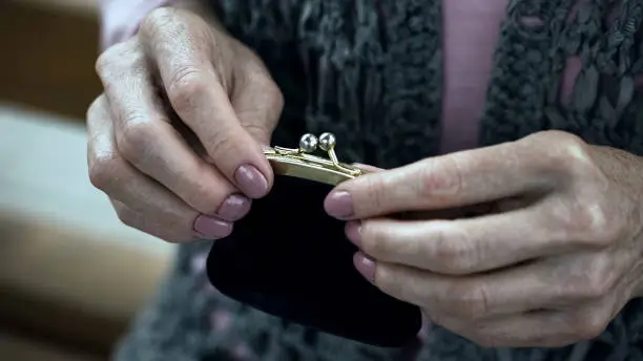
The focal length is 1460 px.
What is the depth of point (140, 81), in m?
0.55
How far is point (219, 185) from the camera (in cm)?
51.8
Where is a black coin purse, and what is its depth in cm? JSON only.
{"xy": [306, 255], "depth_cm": 54.6}
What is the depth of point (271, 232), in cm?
54.8
